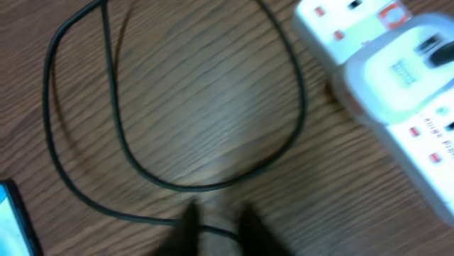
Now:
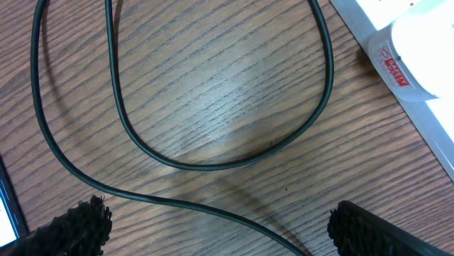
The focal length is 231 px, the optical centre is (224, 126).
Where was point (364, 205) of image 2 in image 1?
[341, 217]
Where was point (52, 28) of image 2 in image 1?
[60, 71]
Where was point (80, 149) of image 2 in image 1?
[87, 177]
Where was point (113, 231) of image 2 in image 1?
[119, 250]
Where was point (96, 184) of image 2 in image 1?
[101, 208]
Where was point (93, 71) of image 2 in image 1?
[97, 107]
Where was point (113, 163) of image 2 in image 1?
[117, 188]
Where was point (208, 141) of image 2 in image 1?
[200, 165]
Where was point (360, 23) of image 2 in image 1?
[325, 58]
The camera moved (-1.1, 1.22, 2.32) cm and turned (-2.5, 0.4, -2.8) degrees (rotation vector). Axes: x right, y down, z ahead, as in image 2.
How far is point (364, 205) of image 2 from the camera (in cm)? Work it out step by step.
In image 1: (341, 217)
Lens distortion: small
Corrected for the turn = (341, 217) rotated by (2.5, -0.4, 2.8) degrees = (333, 211)
Disparity in x = 333 - 364 = -31 px
Pixels from centre = 333 - 224 = 109 px
Depth = (focal length · move right - pixels from centre · move ahead) / disparity = (231 · (-1.1) - 109 · 2.32) / (-31) = (-254.1 - 252.88) / (-31) = -506.98 / (-31) = 16.4 cm
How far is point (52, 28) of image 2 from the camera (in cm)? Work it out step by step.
In image 1: (60, 71)
Lens distortion: small
Corrected for the turn = (60, 71) rotated by (2.5, -0.4, 2.8) degrees = (59, 52)
Disparity in y = 52 - 28 = 24 px
Pixels from centre = 52 - 126 = -74 px
Depth = (focal length · move down - pixels from centre · move ahead) / disparity = (231 · 1.22 - (-74) · 2.32) / 24 = (281.82 - (-171.68)) / 24 = 453.5 / 24 = 18.9 cm
